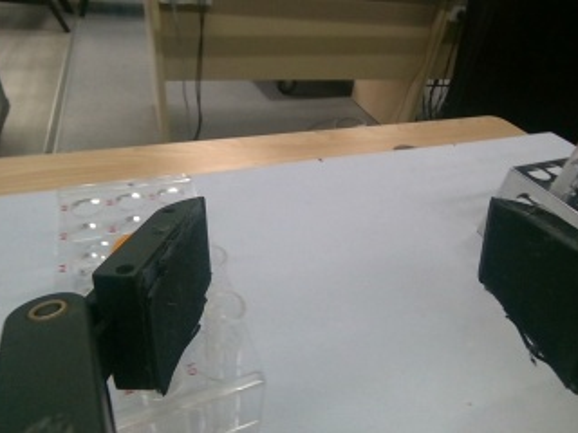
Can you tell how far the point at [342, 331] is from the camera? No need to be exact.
Maybe 267 mm.
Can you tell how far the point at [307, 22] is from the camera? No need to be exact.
Maybe 1471 mm.
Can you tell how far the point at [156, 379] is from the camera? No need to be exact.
Maybe 73 mm.
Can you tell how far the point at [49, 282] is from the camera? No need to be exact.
Maybe 274 mm.
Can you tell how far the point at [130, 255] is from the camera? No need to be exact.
Maybe 73 mm.
